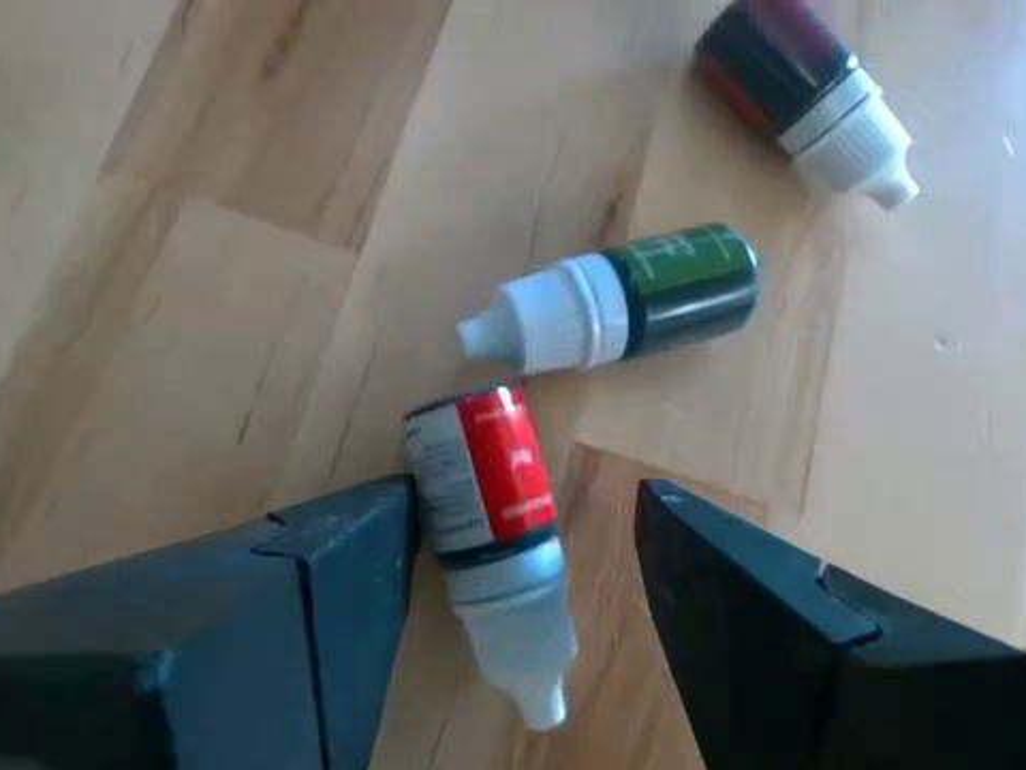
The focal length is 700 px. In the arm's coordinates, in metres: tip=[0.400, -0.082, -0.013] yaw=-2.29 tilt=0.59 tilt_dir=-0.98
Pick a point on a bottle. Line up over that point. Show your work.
Bottle: pixel (629, 300)
Going straight down, the gripper lands at: (536, 504)
Error right in the image ≈ 0.007 m
Error up in the image ≈ 0.026 m
Image right, in the arm's axes = (cos(yaw), sin(yaw)) = (cos(-2.29), sin(-2.29)) = (-0.659, -0.752)
Image up, in the arm's axes = (-sin(yaw), cos(yaw)) = (0.752, -0.659)
Move = error right × image right + error up × image up = 0.007 × (-0.659, -0.752) + 0.026 × (0.752, -0.659) = (0.015, -0.022) m
New position = tip + move = (0.400, -0.082) + (0.015, -0.022) = (0.415, -0.104) m
Length of the move = √(0.015² + (-0.022)²) = 0.027 m
Lined up before the move (within 0.02 m)? 0.027 ≥ 0.02, so no
